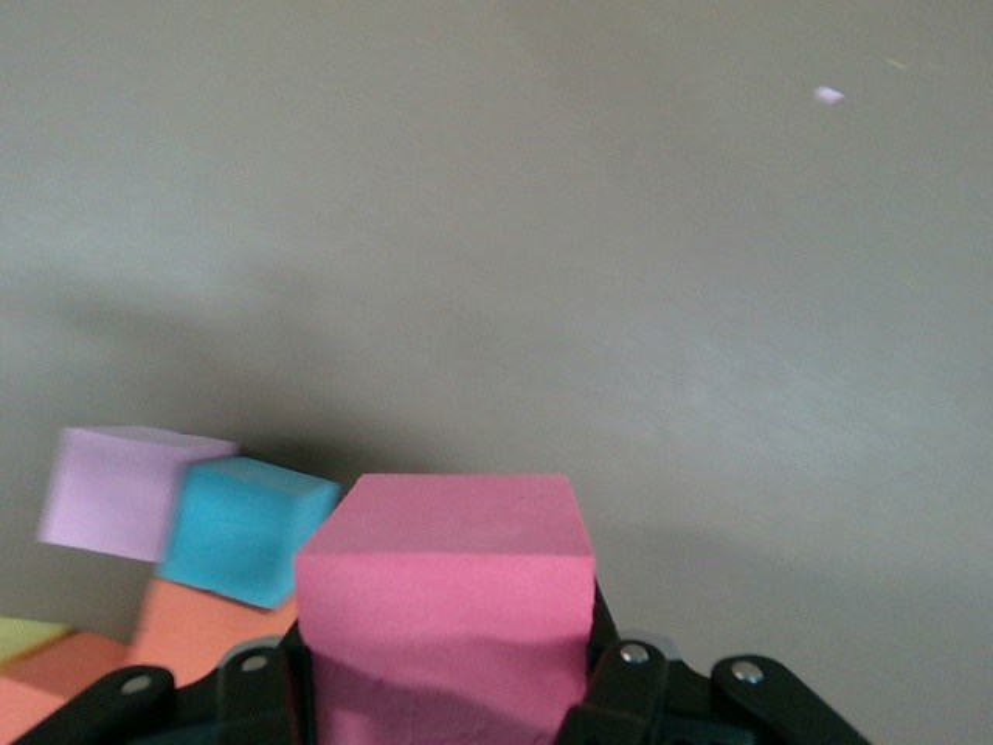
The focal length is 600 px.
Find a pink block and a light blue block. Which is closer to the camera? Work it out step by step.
Pink block: pixel (446, 585), depth ≈ 12.0 cm
Light blue block: pixel (245, 516), depth ≈ 29.0 cm
Comparison: 12.0 < 29.0
Closer: pink block
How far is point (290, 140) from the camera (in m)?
0.368
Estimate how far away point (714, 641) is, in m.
0.347
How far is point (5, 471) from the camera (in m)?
0.362
